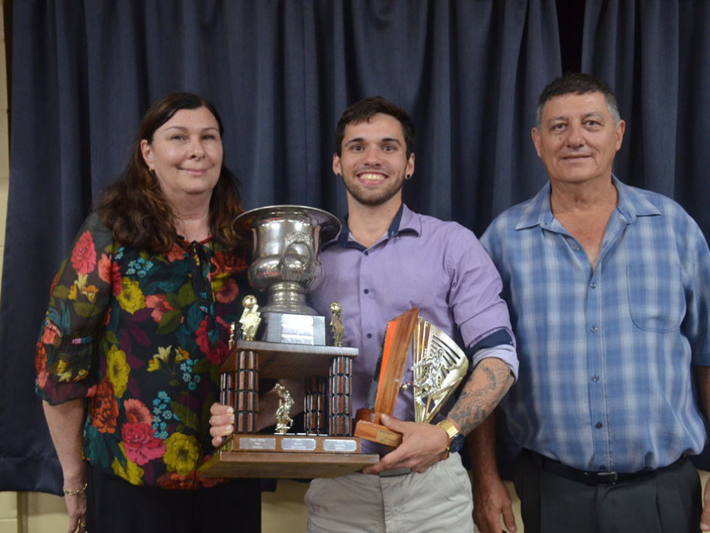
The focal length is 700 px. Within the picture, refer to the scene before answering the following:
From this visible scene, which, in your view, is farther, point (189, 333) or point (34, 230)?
point (34, 230)

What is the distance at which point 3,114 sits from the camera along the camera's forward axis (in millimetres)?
2315

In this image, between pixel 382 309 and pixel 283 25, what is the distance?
3.58 ft

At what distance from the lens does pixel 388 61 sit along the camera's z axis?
235cm

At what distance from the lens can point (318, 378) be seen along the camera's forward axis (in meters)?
1.66

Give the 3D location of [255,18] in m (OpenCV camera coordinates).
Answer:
(-0.33, -0.81, 2.32)

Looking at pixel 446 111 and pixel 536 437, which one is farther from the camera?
pixel 446 111

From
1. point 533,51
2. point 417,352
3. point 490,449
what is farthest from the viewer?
point 533,51

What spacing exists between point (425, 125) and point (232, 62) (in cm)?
67

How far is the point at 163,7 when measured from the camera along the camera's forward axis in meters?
2.31

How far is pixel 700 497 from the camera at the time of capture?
191cm

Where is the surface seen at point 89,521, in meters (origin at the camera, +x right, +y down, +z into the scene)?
(-0.65, 0.62, 1.73)

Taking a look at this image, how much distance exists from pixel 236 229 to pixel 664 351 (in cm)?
117

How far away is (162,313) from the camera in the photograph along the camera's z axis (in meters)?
1.69

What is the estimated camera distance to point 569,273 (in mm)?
1924

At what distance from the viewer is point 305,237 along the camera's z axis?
1603 mm

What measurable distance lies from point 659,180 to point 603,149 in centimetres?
45

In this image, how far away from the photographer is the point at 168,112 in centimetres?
179

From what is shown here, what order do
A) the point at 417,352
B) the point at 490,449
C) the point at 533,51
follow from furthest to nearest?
the point at 533,51 → the point at 490,449 → the point at 417,352

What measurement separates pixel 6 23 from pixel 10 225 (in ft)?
2.26

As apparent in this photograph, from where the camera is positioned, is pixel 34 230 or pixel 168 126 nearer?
pixel 168 126

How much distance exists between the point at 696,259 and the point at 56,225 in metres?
1.94

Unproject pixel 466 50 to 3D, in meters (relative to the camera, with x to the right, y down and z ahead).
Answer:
(0.38, -0.73, 2.38)
